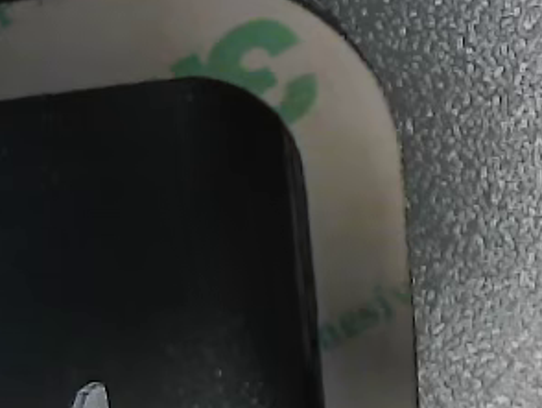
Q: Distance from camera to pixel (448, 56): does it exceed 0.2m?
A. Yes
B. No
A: B
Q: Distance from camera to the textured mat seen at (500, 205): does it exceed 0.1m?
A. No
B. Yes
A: B
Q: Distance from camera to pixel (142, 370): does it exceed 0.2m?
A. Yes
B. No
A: B
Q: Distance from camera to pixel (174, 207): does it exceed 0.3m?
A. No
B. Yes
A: A
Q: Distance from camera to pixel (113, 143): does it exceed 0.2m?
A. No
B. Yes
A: A
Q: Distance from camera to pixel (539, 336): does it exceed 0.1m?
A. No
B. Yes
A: B
